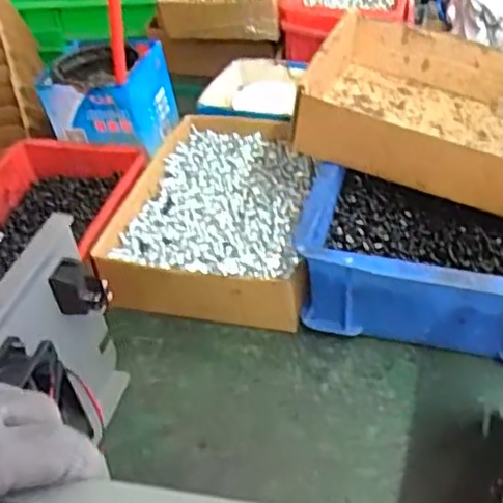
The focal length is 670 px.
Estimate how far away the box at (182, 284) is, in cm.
59.0
